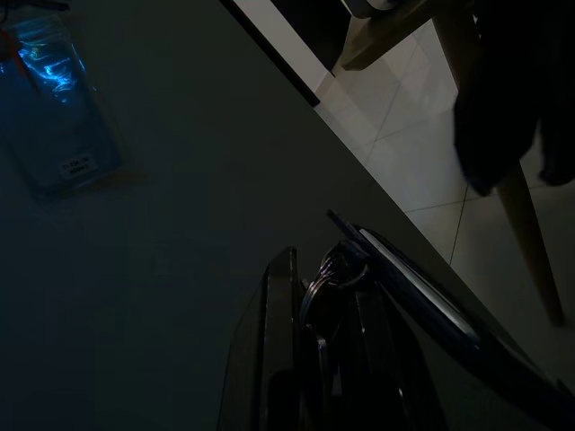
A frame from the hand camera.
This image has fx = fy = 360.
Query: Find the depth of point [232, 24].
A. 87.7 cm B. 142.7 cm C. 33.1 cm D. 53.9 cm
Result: C.
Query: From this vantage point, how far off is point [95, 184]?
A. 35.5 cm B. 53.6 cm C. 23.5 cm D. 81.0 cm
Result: C.
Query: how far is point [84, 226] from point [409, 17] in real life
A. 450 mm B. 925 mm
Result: A.
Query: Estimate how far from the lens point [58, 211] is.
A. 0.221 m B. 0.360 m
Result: A.
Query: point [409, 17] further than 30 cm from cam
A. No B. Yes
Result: B.
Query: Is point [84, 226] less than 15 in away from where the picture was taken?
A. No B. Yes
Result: B.
